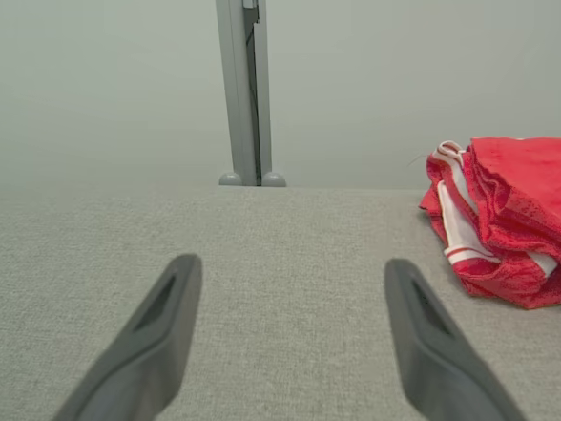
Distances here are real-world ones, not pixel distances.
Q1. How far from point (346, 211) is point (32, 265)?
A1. 25.0cm

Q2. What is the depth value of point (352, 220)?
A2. 39.5cm

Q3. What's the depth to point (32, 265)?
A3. 34.0cm

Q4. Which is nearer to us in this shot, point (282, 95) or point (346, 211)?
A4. Point (346, 211)

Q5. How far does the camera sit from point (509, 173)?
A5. 31.6cm

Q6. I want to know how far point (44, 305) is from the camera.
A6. 30.0cm

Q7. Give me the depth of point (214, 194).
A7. 44.9cm

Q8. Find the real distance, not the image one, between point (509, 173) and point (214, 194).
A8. 25.7cm

